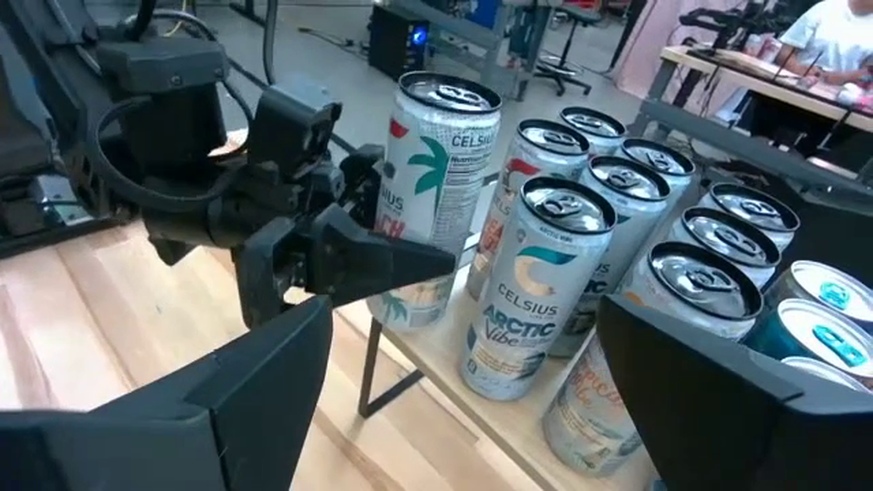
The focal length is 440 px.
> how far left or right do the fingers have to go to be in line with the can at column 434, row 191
1.1 centimeters to the left
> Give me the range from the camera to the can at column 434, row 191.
23.0 centimeters
